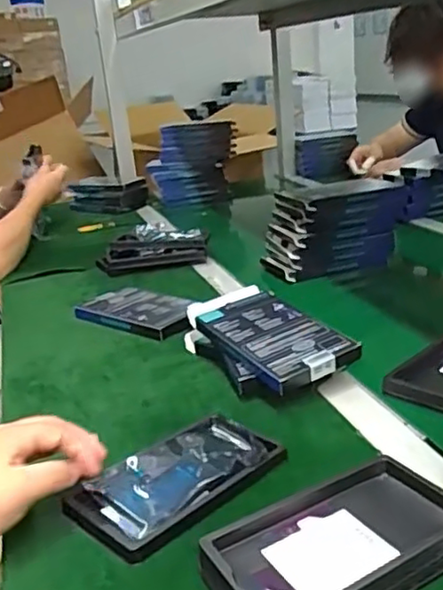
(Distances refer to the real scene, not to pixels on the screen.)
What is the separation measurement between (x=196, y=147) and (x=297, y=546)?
1.29 meters

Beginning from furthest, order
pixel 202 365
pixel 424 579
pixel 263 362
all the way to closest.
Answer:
pixel 202 365 → pixel 263 362 → pixel 424 579

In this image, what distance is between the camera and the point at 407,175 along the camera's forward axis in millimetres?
1266

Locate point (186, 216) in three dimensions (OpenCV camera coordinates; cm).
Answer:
(-8.5, -19.4, 161.7)

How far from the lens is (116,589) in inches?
16.13

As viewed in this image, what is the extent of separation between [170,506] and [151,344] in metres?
0.33

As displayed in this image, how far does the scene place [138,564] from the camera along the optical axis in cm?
42.6

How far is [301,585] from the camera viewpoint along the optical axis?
37.6 cm

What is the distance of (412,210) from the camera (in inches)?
50.47

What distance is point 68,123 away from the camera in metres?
2.62

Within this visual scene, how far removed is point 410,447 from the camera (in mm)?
533

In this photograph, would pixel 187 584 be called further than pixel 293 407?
No

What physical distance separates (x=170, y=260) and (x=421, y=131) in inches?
47.69

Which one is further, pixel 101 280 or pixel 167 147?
pixel 167 147

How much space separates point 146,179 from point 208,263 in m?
0.59

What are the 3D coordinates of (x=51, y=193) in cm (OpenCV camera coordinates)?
(-33.2, -19.8, 129.3)

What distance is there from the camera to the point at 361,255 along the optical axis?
99.8cm

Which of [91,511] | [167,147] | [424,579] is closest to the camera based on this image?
[424,579]

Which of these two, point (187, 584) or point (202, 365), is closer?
point (187, 584)

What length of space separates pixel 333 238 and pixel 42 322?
437mm

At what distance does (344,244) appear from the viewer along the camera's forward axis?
0.97 metres

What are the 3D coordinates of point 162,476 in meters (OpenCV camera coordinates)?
(-0.047, 0.144, 0.508)

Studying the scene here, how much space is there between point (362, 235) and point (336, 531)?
2.118 ft
